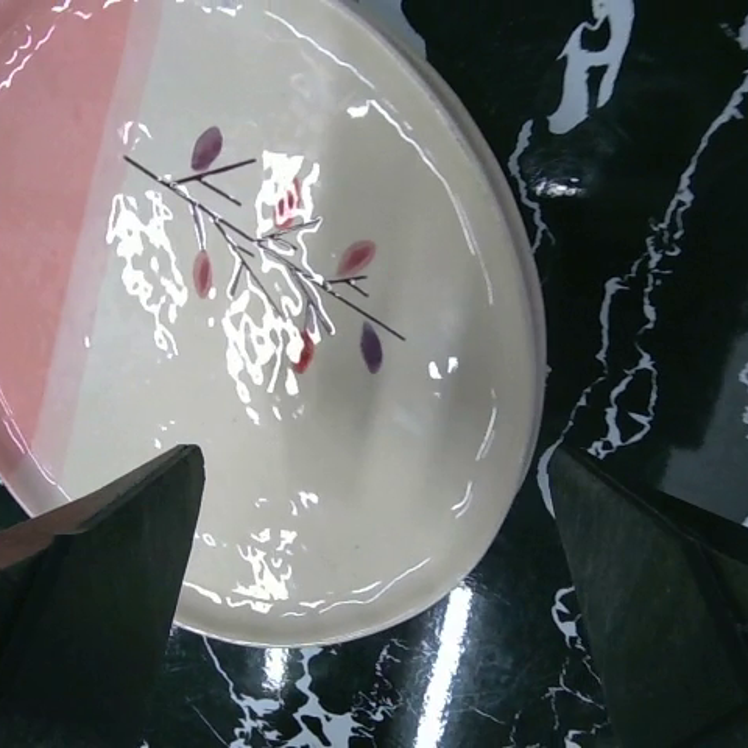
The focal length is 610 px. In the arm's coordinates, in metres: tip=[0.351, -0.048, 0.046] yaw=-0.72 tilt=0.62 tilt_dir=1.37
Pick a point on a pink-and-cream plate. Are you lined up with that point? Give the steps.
Pink-and-cream plate: at (253, 312)
Where the gripper would land, going straight down: (410, 415)
Error right in the picture: about -0.050 m
Error up in the picture: about 0.027 m
Picture right, in the arm's axes = (cos(yaw), sin(yaw)) = (cos(-0.72), sin(-0.72)) = (0.752, -0.659)
Picture up, in the arm's axes = (-sin(yaw), cos(yaw)) = (0.659, 0.752)
Move = error right * picture right + error up * picture up = -0.050 * (0.752, -0.659) + 0.027 * (0.659, 0.752) = (-0.020, 0.053) m
New position = tip + move = (0.351, -0.048) + (-0.020, 0.053) = (0.331, 0.005) m
Distance to move = sqrt((-0.020)^2 + 0.053^2) = 0.057 m
Lined up (within 0.02 m)? 0.057 >= 0.02, so no
